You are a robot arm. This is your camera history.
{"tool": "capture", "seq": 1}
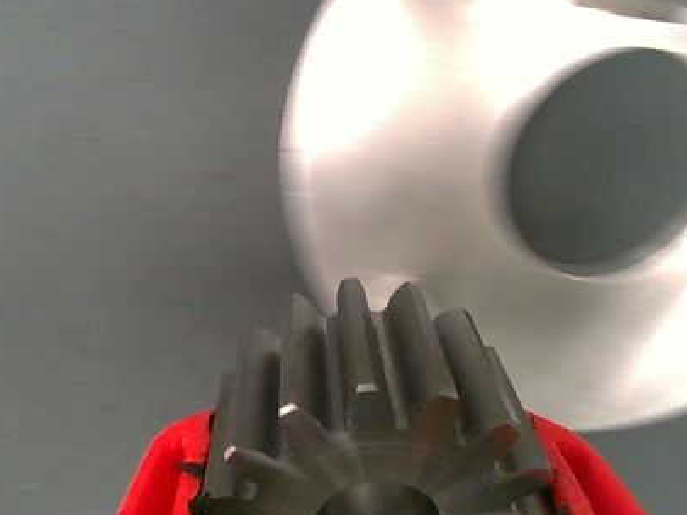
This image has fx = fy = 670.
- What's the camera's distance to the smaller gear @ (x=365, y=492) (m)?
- 0.081 m
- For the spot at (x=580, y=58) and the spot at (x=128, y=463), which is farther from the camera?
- the spot at (x=128, y=463)
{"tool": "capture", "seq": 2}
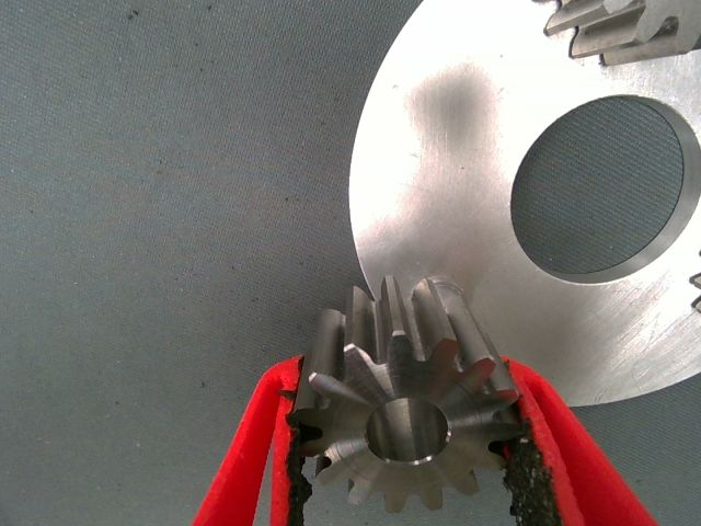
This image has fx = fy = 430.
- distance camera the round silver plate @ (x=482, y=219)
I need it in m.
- 0.117 m
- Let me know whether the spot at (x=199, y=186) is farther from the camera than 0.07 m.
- yes
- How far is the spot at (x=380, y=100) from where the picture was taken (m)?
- 0.107 m
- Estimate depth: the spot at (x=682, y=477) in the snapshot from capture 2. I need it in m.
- 0.158 m
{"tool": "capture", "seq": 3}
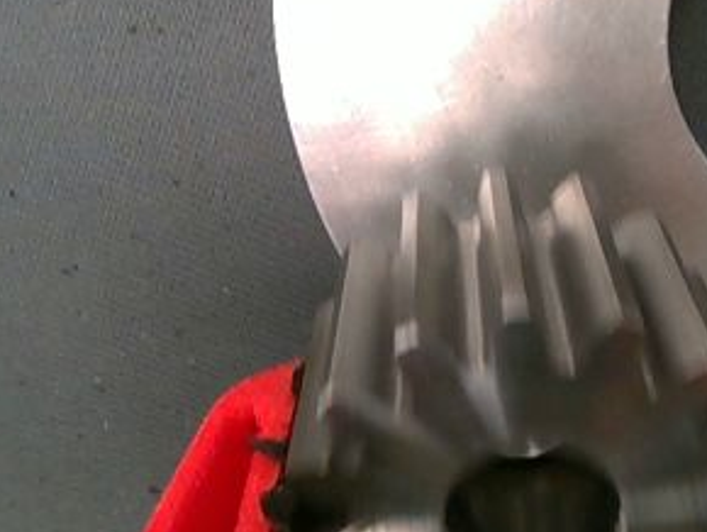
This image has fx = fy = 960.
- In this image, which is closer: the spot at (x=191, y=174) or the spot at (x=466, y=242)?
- the spot at (x=466, y=242)
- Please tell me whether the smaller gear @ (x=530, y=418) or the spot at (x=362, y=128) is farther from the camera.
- the spot at (x=362, y=128)
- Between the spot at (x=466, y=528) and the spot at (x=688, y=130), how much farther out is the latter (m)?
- 0.024 m
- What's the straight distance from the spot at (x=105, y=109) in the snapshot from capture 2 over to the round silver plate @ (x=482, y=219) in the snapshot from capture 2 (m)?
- 0.106 m
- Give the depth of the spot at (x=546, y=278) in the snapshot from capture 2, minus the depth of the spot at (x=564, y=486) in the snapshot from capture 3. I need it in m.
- 0.042 m
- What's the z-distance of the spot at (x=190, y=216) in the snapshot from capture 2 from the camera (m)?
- 0.124 m
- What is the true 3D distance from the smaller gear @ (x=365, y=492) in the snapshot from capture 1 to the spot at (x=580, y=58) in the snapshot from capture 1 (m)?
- 0.099 m
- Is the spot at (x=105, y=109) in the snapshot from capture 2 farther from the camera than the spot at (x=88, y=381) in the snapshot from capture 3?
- no
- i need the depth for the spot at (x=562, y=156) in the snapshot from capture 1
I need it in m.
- 0.151 m
